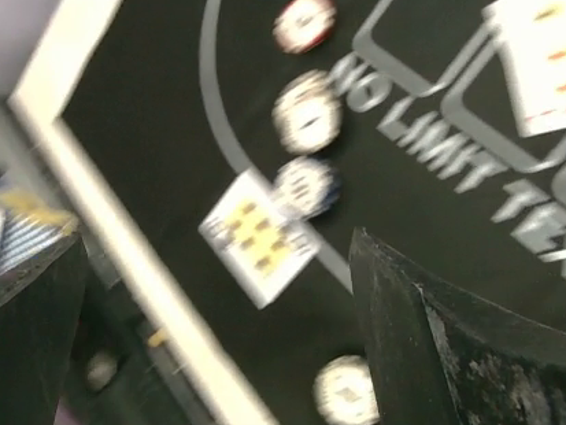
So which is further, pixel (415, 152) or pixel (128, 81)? pixel (128, 81)
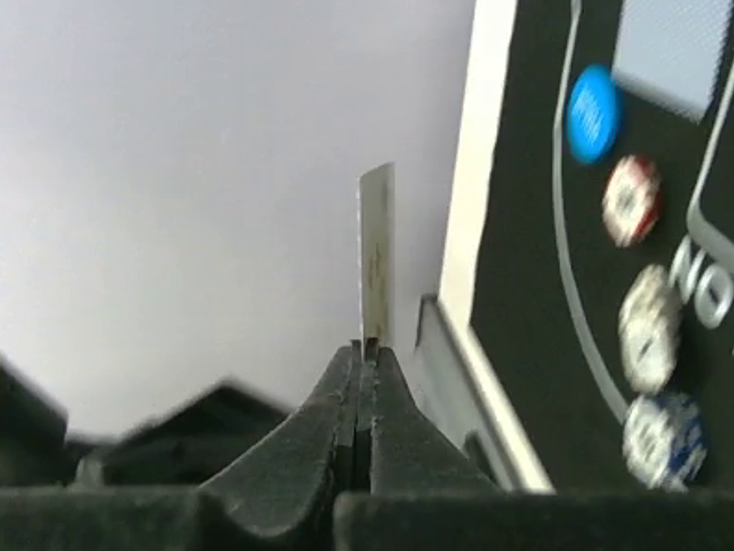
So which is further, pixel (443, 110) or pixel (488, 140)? pixel (443, 110)
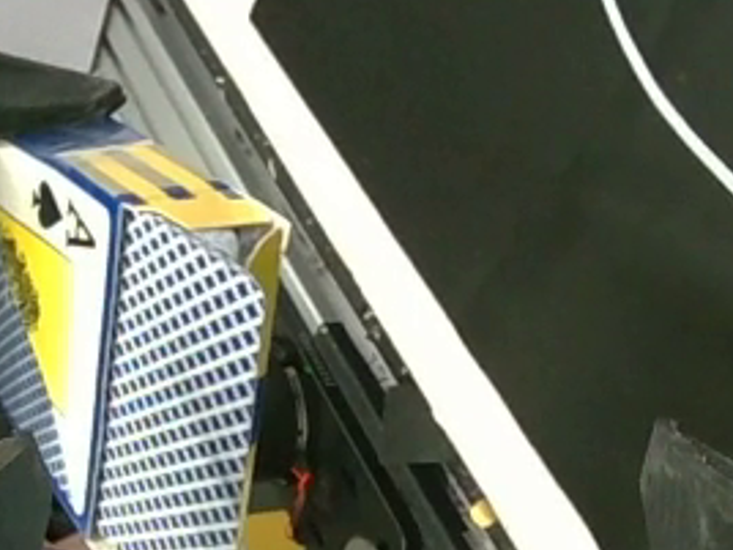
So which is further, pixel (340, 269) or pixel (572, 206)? pixel (340, 269)
